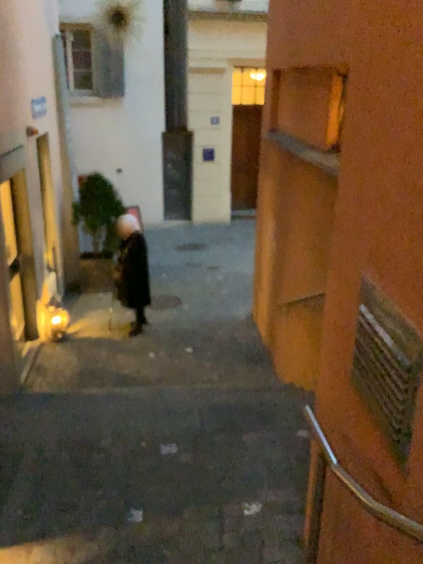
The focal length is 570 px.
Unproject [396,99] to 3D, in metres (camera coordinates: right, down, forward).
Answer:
(0.49, -0.49, 1.53)

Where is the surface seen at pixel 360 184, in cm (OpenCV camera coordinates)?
(48, -31, 185)

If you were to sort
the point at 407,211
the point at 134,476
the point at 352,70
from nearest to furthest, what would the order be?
the point at 407,211 → the point at 352,70 → the point at 134,476

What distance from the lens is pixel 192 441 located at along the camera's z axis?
11.5 feet

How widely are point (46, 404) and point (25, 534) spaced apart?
1320mm

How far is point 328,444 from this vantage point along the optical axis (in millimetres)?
2223

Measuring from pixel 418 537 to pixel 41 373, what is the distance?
3682 mm

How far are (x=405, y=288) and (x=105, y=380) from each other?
3.28 m

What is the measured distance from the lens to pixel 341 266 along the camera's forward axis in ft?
6.77

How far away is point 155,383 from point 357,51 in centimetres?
304

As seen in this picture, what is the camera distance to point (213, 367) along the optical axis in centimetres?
459

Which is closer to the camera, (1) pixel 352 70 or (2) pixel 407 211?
(2) pixel 407 211

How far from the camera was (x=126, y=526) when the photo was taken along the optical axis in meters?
2.77

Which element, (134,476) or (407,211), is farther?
(134,476)

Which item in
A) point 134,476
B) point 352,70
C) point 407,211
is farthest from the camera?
point 134,476

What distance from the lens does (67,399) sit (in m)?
4.05

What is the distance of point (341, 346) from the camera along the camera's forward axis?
82.5 inches

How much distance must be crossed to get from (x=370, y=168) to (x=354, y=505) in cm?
110

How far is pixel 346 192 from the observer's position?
201 centimetres

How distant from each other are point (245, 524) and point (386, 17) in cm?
229

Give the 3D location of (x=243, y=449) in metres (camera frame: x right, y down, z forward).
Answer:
(0.19, 1.01, 3.43)

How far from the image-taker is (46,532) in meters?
2.74
